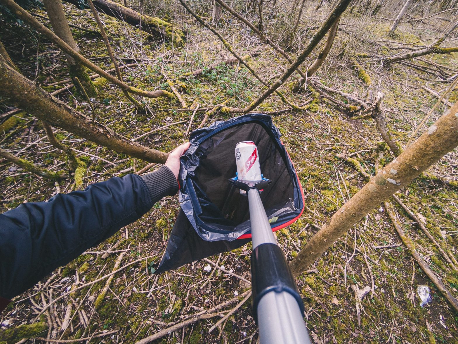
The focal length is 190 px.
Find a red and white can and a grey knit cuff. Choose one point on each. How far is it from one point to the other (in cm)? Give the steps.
Red and white can: pixel (247, 162), depth ~ 54.9 cm
Grey knit cuff: pixel (161, 183), depth ~ 47.9 cm
Offset across the image ~ 22.8 cm
Depth offset = 54.9 - 47.9 = 7.0 cm
Distance = sqrt(offset across the image**2 + depth offset**2) = sqrt(22.8**2 + 7.0**2) = 23.9 cm
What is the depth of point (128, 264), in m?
0.542
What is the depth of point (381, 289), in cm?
55.3
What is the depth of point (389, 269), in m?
0.591
